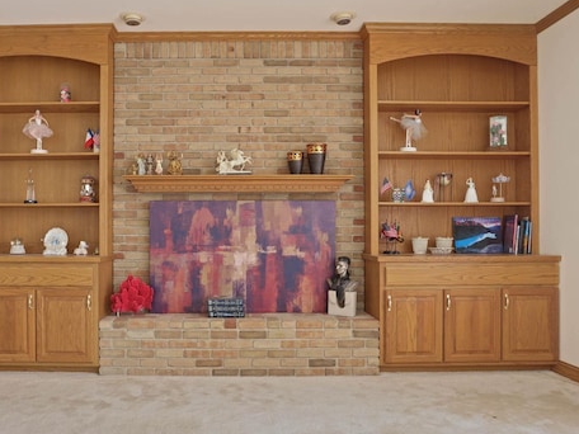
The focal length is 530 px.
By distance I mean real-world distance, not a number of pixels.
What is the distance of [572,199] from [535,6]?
55.6 inches

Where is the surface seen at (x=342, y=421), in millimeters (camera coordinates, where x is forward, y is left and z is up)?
(3015, -286, -1135)

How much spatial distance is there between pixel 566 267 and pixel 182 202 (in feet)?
9.55

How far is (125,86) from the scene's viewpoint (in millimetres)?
4209

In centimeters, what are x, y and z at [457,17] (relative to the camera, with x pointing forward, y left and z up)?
(407, -127, 151)

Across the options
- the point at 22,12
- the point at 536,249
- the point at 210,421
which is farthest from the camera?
the point at 536,249

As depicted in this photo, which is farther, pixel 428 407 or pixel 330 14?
pixel 330 14

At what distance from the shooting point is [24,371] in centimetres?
382

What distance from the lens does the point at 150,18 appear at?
12.6 ft

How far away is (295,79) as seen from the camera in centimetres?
434

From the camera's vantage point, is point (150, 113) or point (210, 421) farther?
point (150, 113)

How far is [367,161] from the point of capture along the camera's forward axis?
4275 millimetres

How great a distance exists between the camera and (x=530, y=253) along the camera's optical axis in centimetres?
430

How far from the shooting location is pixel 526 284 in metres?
4.09

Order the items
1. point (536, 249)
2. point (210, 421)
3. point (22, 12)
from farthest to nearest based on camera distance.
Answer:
point (536, 249), point (22, 12), point (210, 421)

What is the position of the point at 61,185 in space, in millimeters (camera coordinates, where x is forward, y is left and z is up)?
(4273, 1906, 259)

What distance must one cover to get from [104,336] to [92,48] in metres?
2.21

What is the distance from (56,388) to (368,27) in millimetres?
3470

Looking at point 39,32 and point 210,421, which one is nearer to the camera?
point 210,421

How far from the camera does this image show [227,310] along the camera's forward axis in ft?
13.1

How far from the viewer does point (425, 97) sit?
4.54 meters

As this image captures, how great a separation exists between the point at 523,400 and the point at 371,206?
1.65 m

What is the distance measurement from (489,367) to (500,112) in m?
2.07
